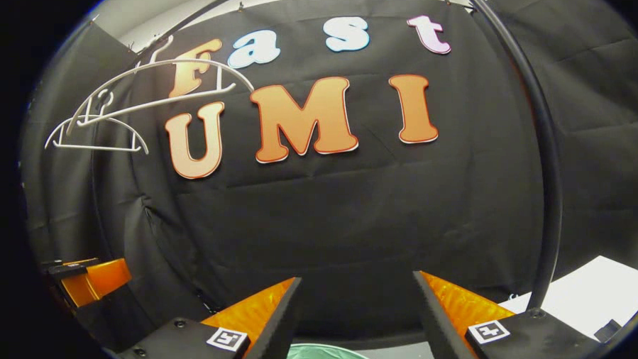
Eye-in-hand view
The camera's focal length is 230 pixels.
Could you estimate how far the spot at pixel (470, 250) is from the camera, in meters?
The spot at pixel (470, 250) sits about 0.809 meters away.
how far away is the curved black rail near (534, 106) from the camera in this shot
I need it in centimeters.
63.2 centimeters.
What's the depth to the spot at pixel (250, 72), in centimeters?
About 82.2 centimeters from the camera.
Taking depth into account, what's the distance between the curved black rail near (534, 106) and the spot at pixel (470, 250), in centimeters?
Just about 84.6 centimeters.
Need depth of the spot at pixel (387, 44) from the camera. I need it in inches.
About 31.2 inches from the camera.
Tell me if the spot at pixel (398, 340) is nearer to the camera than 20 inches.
No.
